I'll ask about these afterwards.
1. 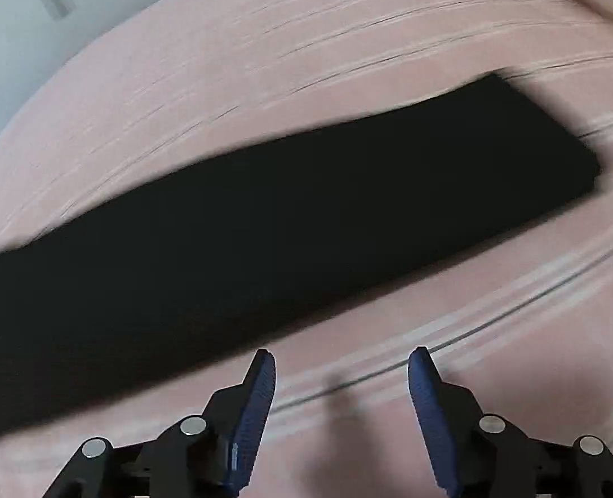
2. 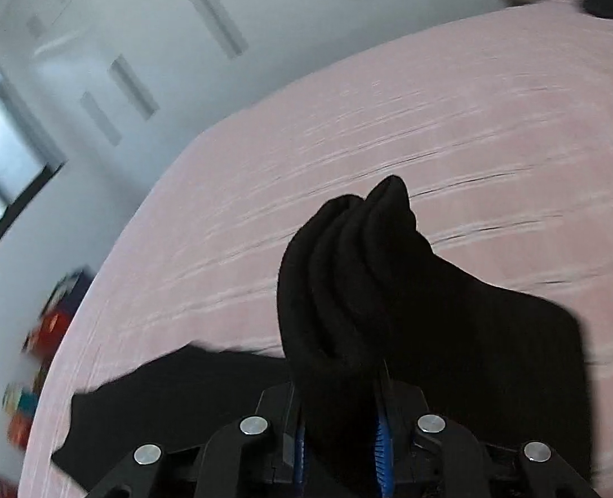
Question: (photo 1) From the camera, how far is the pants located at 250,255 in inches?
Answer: approx. 6.6 inches

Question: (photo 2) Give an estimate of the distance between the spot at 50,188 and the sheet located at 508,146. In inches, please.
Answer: approx. 99.8 inches

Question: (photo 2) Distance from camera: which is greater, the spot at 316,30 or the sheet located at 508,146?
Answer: the spot at 316,30

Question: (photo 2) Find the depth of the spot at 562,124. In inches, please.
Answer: approx. 11.1 inches

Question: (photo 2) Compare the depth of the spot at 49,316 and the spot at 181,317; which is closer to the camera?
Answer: the spot at 181,317

